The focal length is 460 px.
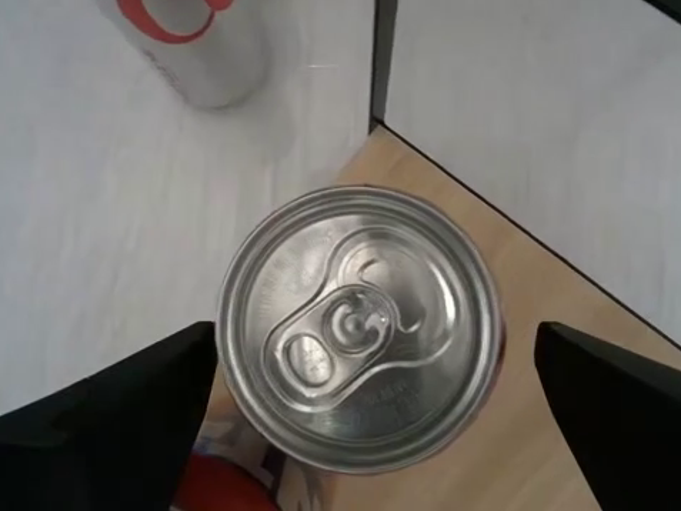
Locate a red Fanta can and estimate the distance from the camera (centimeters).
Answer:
[354, 327], 8.7 centimeters

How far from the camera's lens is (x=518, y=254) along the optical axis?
0.20 m

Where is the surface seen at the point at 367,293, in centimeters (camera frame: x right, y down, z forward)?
(0.5, 0.7, 8.8)

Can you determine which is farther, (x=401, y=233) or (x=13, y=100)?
(x=13, y=100)

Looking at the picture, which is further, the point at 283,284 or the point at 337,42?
the point at 337,42

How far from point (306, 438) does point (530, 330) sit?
0.463 feet

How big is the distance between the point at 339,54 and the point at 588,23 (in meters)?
0.14

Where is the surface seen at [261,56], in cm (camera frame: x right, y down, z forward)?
(-4.3, -11.0, 25.3)

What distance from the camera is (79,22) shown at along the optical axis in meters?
0.28

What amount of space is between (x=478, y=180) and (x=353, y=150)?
0.234 feet

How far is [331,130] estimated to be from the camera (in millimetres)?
265

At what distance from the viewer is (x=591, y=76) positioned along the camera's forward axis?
261mm

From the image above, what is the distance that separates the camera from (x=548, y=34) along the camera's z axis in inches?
10.49

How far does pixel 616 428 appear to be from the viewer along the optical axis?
0.263 ft

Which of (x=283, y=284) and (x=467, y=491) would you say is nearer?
(x=283, y=284)

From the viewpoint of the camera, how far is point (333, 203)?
0.302ft

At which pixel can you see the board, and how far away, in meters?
(547, 290), 0.199 meters

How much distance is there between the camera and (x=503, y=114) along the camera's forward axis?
0.26 metres

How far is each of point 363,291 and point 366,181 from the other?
5.00 inches
